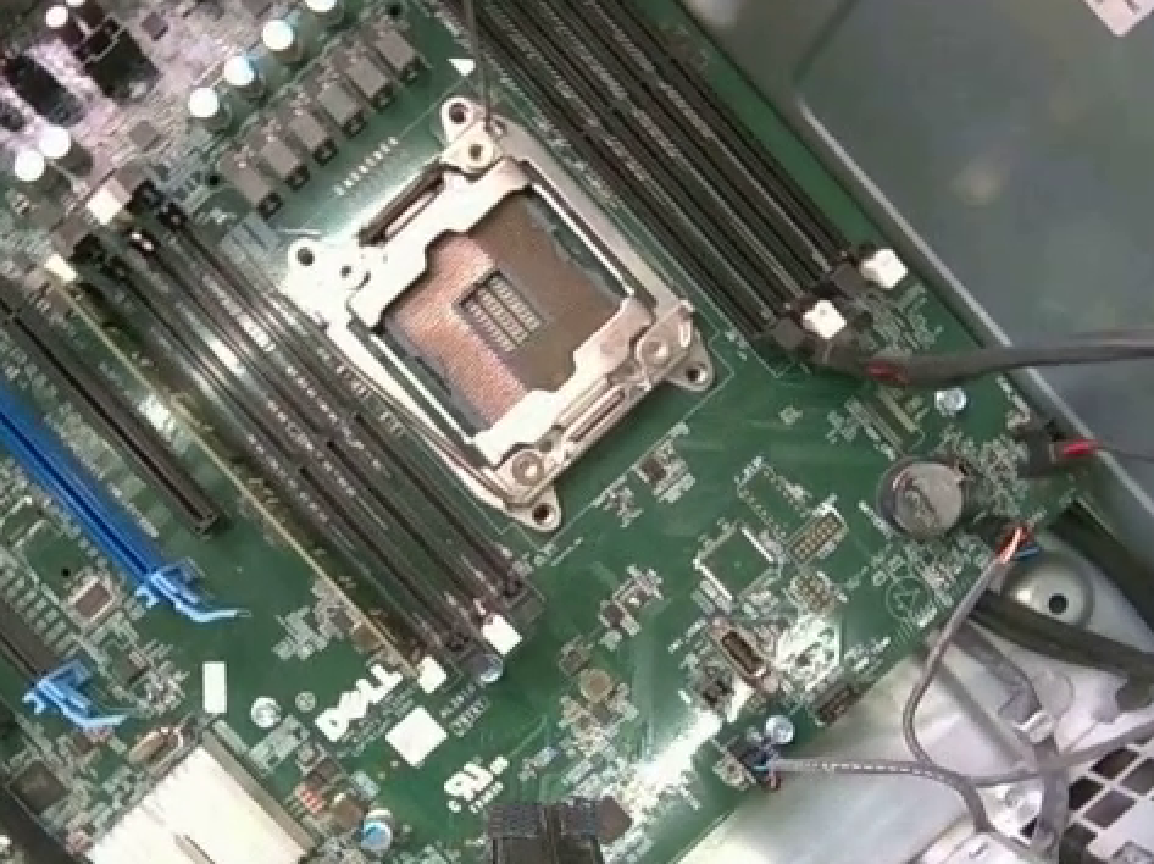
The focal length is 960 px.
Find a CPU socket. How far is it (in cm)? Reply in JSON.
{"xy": [489, 301], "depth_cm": 25.8}
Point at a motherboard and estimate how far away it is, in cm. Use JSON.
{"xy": [298, 435], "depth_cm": 26.0}
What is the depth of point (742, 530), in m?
0.263
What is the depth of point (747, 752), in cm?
25.5
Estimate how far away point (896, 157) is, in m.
0.235
